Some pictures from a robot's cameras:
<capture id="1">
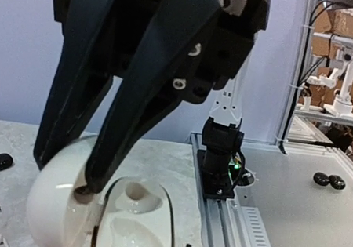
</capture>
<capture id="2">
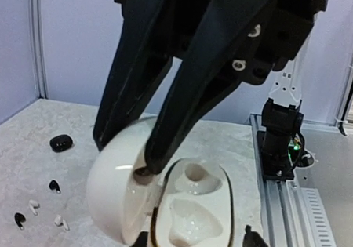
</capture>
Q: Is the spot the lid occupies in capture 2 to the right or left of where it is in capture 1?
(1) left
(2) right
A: (2) right
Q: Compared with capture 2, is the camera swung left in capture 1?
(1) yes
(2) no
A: (2) no
